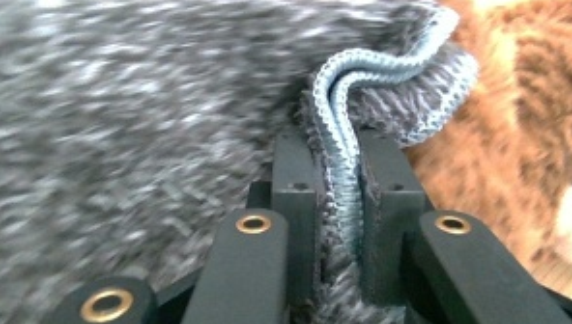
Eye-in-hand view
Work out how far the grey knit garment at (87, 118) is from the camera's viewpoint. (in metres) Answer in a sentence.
The camera is separated from the grey knit garment at (87, 118) by 0.097 m.
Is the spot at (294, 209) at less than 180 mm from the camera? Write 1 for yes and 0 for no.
1
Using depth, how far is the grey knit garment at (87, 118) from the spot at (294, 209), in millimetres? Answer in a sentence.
As the crow flies, the grey knit garment at (87, 118) to the spot at (294, 209) is 53 mm.
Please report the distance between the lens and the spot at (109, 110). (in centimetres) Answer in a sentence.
The distance between the lens and the spot at (109, 110) is 9.9 cm.
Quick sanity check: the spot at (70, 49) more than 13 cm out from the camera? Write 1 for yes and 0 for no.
0
